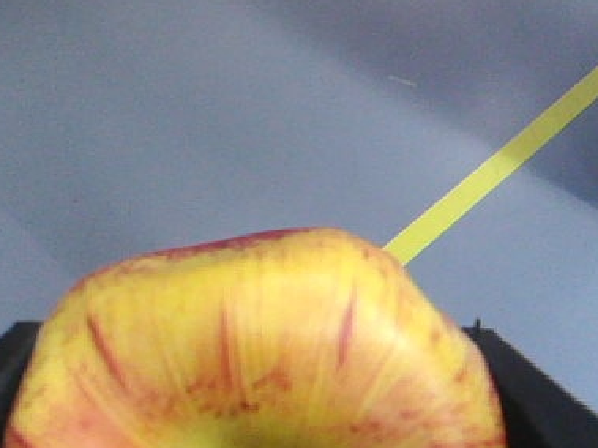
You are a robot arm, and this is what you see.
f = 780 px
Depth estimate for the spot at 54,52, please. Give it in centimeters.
187.5 cm
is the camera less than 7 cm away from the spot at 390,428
no
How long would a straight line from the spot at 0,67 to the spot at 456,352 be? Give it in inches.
76.4 in
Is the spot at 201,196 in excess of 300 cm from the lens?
no
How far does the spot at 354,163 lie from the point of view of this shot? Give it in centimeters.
157.7 cm
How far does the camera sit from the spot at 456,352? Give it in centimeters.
9.8 cm
